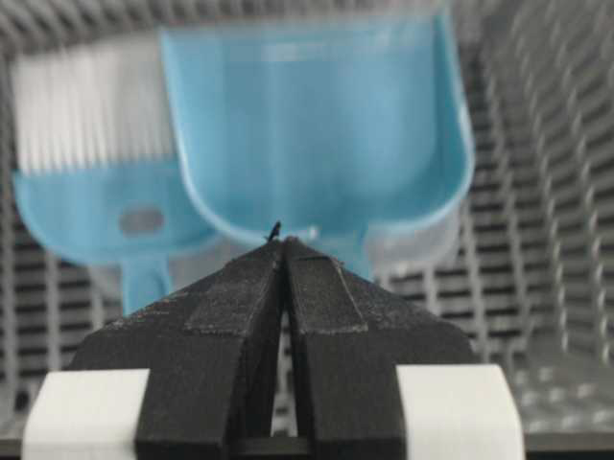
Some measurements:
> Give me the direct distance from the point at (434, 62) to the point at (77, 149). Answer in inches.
8
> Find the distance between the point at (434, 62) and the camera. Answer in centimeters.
34
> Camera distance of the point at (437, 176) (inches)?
13
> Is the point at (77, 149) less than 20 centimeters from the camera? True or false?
False.
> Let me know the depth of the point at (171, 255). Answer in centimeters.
33
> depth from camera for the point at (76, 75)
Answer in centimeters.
35
